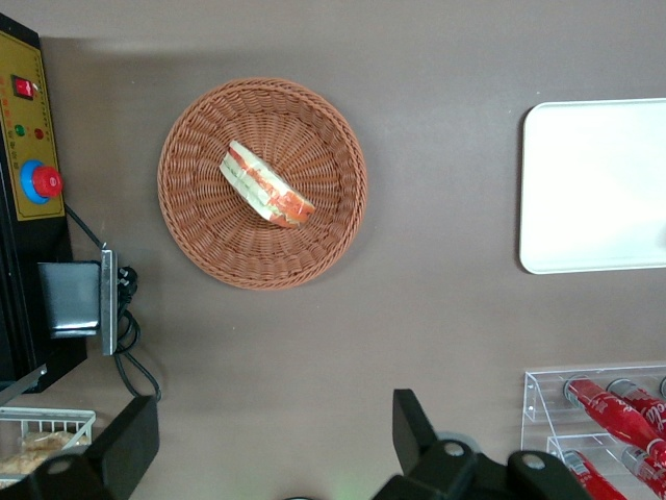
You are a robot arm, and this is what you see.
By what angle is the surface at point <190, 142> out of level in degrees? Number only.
53
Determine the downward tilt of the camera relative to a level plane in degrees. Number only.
82
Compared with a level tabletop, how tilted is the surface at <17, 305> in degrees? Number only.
69
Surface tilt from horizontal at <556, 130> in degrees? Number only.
1
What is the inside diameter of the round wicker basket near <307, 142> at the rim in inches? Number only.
11
